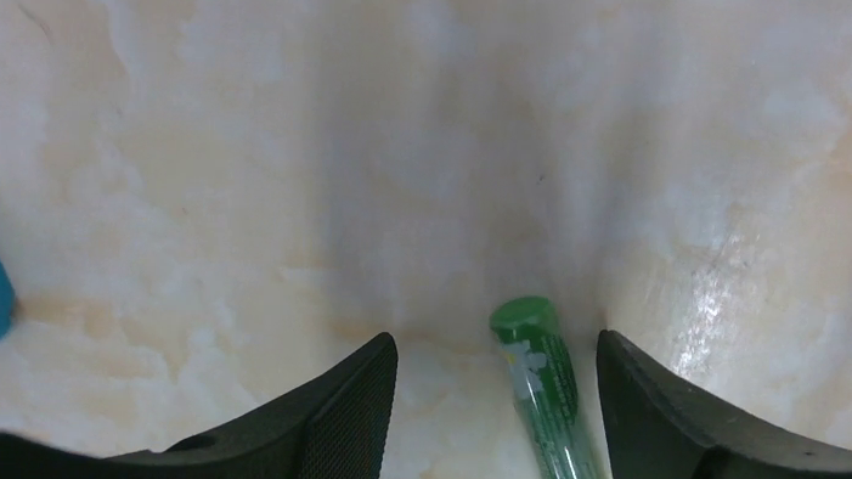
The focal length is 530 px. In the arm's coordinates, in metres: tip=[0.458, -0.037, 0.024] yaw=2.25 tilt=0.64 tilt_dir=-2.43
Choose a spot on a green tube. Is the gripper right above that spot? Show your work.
Green tube: at (524, 319)
Where the gripper would land: (495, 344)
Error right in the picture ≈ 0.008 m
Error up in the picture ≈ 0.009 m
Picture right, in the arm's axes = (cos(yaw), sin(yaw)) = (cos(2.25), sin(2.25)) = (-0.628, 0.778)
Picture up, in the arm's axes = (-sin(yaw), cos(yaw)) = (-0.778, -0.628)
Move = error right * picture right + error up * picture up = 0.008 * (-0.628, 0.778) + 0.009 * (-0.778, -0.628) = (-0.012, 0.001) m
Goal = tip + move = (0.458, -0.037) + (-0.012, 0.001) = (0.446, -0.036) m
Length of the move = sqrt((-0.012)^2 + 0.001^2) = 0.012 m
Lined up (within 0.02 m)? 0.012 < 0.02, so yes
